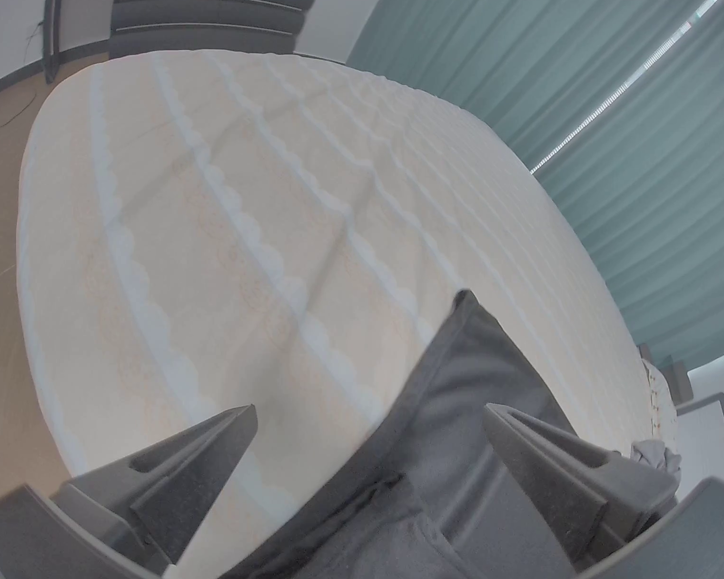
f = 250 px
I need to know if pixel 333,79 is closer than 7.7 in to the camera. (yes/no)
no
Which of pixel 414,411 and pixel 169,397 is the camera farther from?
pixel 414,411
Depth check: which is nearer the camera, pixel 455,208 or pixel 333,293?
pixel 333,293
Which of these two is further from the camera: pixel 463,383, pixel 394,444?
pixel 463,383
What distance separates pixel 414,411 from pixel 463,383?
2.1 in
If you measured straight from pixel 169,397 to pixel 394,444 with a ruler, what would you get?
4.8 in
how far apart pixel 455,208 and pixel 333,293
9.2 in
